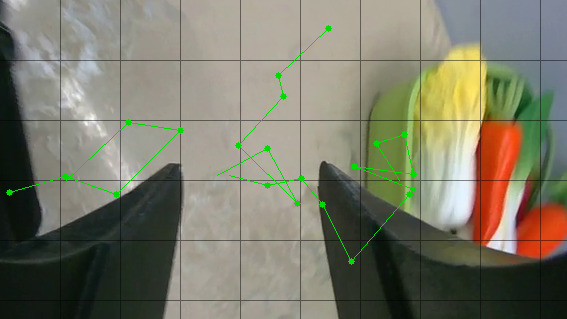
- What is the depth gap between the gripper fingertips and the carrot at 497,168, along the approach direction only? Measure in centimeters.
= 15.4
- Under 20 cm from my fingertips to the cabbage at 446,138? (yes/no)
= no
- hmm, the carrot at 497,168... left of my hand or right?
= right
